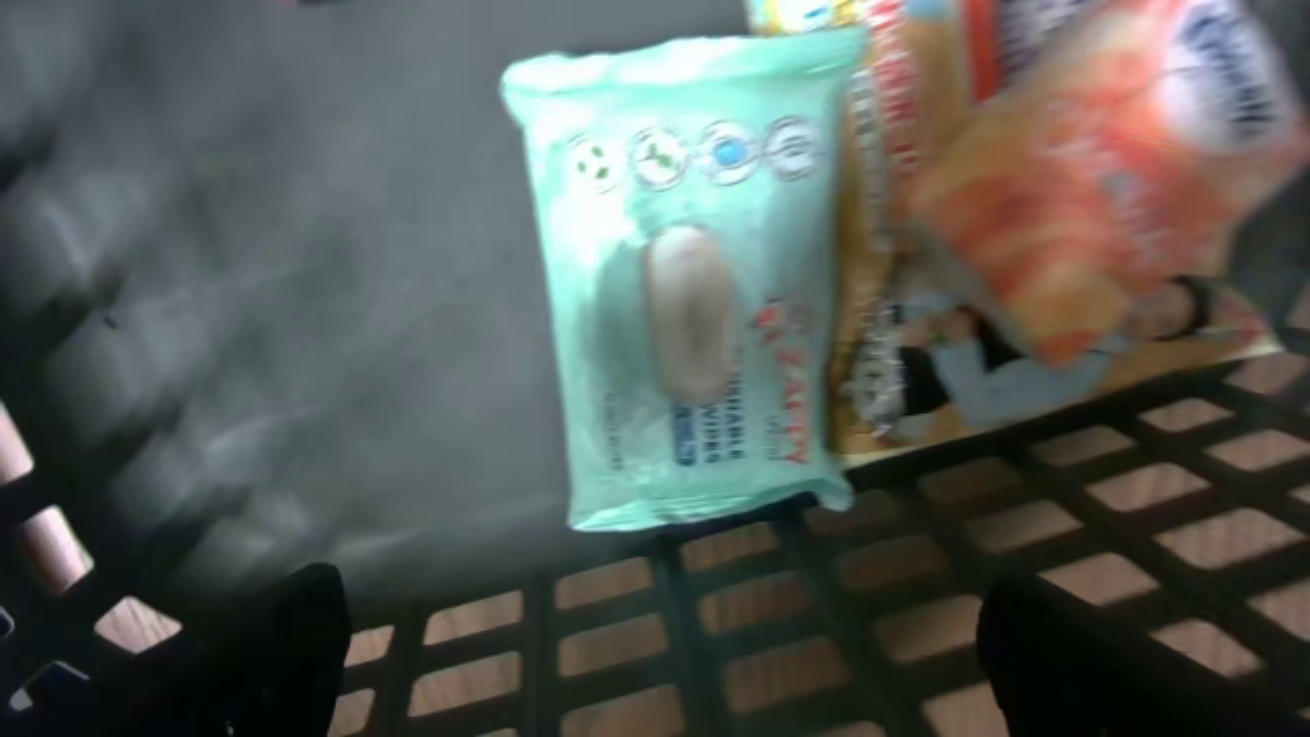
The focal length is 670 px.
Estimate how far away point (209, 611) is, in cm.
18.4
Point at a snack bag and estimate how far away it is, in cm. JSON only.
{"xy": [1079, 203], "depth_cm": 13.9}
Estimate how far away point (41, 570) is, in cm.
15.4
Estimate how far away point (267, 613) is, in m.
0.08
